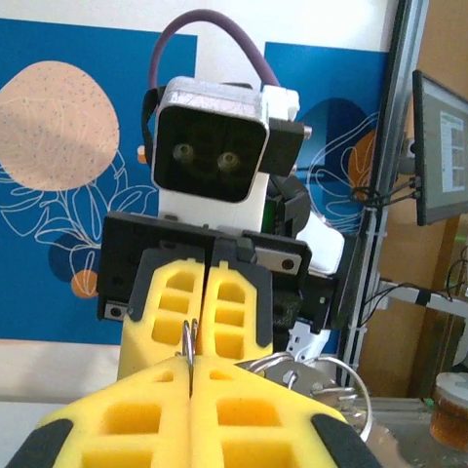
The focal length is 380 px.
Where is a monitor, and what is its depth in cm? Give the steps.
Pixel: (444, 150)
Endpoints: (443, 85), (445, 218)
Span in pixels = sqrt((445 - 443)^2 + (218 - 85)^2) = 133 px
Real span: about 22.1 cm
Depth = focal length * real span / span in pixels = 380 * 22.1 / 133 = 63.1 cm
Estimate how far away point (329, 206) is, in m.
0.764
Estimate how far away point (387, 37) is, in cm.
69.6
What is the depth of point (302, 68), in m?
0.701
